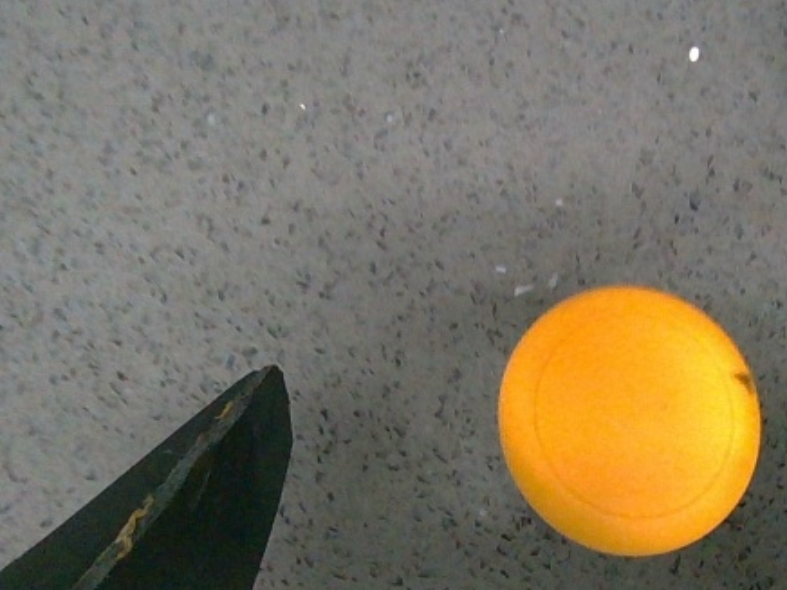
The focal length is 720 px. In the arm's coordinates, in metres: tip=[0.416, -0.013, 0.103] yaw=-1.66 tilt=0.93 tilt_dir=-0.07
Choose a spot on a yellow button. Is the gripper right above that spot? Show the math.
Yellow button: pixel (629, 401)
Where the gripper would land: (569, 365)
Error right in the picture: about 0.009 m
Error up in the picture: about -0.005 m
Picture right, in the arm's axes = (cos(yaw), sin(yaw)) = (cos(-1.66), sin(-1.66)) = (-0.089, -0.996)
Picture up, in the arm's axes = (-sin(yaw), cos(yaw)) = (0.996, -0.089)
Move = error right * picture right + error up * picture up = 0.009 * (-0.089, -0.996) + (-0.005) * (0.996, -0.089) = (-0.006, -0.009) m
Target = tip + move = (0.416, -0.013) + (-0.006, -0.009) = (0.410, -0.022) m
Length of the move = sqrt((-0.006)^2 + (-0.009)^2) = 0.011 m
Lined up (within 0.02 m)? 0.011 < 0.02, so yes
